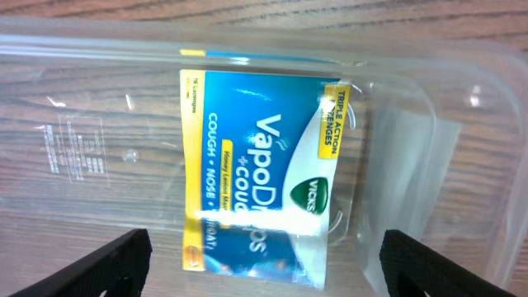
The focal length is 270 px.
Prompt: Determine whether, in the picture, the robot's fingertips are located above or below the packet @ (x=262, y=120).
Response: below

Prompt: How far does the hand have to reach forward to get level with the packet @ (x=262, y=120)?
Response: 4.5cm

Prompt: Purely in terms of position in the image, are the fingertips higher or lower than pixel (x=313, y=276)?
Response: higher

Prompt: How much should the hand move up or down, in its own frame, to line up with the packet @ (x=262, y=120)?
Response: 3.1cm up

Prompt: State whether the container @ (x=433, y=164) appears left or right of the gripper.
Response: right

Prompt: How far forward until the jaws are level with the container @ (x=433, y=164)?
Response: 7.0cm

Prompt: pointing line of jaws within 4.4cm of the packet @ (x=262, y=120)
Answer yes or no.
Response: yes

